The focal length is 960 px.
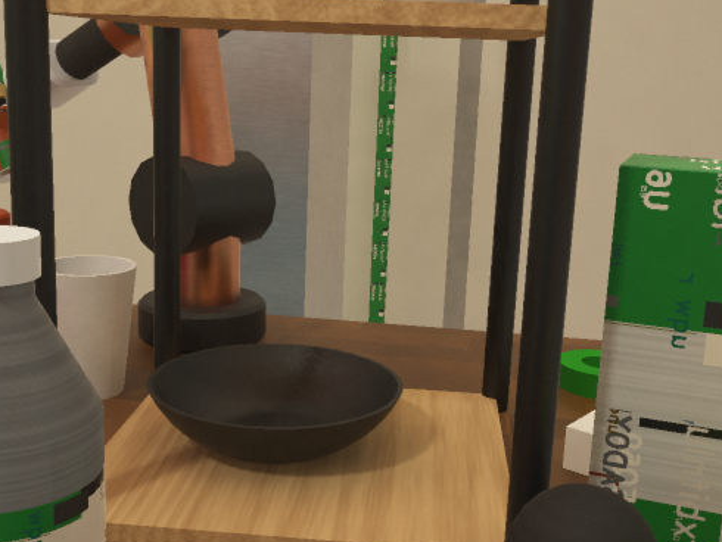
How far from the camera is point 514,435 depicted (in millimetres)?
455

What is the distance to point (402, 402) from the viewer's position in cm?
67.3

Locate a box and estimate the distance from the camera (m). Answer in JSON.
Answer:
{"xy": [682, 342], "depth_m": 0.463}

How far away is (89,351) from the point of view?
66.6 centimetres

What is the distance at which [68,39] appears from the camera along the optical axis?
89.8 centimetres

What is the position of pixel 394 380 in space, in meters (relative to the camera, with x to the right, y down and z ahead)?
(0.021, 0.069, 0.604)

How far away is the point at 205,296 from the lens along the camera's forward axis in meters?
0.804

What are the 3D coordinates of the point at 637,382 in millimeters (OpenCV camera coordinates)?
(136, 55, 475)

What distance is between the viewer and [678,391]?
1.537ft

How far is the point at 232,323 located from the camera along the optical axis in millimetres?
795

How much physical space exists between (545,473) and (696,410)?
0.267 feet

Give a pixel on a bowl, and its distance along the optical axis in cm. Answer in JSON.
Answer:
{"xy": [274, 399], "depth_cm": 64.4}

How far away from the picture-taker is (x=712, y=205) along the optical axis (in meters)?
0.447
